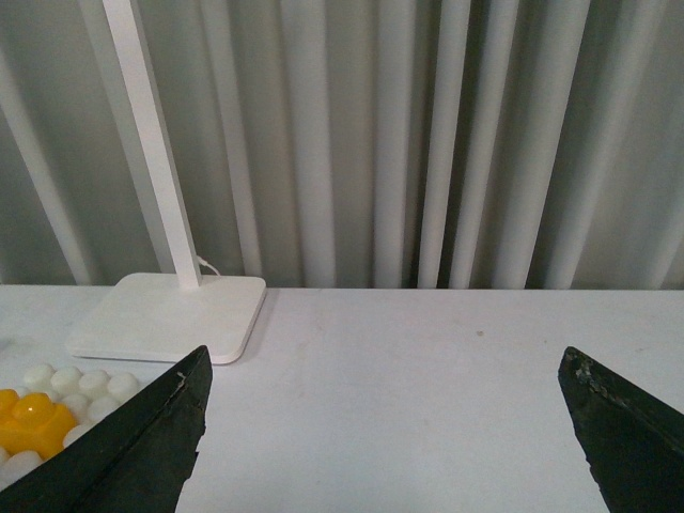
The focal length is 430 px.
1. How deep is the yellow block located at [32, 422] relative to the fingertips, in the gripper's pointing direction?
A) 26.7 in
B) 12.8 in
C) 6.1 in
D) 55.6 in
C
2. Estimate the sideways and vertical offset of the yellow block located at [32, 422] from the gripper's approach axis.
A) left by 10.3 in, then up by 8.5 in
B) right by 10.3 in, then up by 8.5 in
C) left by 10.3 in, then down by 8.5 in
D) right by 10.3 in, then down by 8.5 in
C
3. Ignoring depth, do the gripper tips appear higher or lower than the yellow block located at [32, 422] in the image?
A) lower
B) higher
B
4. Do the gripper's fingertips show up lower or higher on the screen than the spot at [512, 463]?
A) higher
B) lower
A
